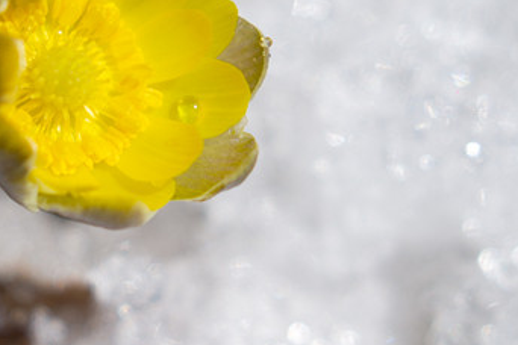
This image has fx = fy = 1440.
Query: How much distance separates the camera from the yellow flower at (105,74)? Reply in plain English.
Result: Looks like 14.3cm.
